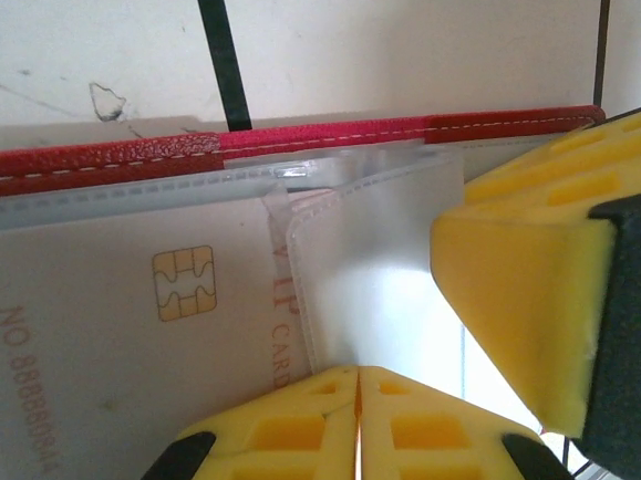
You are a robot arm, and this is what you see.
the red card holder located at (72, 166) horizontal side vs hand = left
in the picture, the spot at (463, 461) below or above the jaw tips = below
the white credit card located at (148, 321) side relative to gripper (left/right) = left
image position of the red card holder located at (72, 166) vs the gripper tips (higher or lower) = higher
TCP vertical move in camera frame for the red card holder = up
